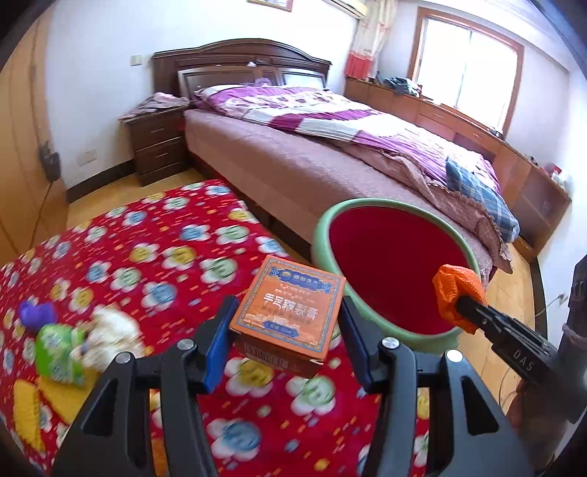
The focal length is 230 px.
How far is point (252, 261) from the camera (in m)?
0.249
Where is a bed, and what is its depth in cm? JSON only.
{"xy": [331, 153], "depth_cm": 83.6}
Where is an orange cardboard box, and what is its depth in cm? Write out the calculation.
Pixel: (290, 305)
Endpoints: (241, 302), (333, 329)
Size in the image = sqrt((333 - 241)**2 + (329 - 302)**2) = 96 px
Physical size ~ 4.3 cm
Depth = focal length * physical size / size in the image = 230 * 4.3 / 96 = 10.3 cm
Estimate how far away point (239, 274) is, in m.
0.234
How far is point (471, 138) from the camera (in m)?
1.793
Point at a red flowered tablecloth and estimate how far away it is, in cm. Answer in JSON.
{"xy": [154, 257], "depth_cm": 23.9}
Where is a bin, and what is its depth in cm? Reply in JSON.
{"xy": [323, 235], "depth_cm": 25.5}
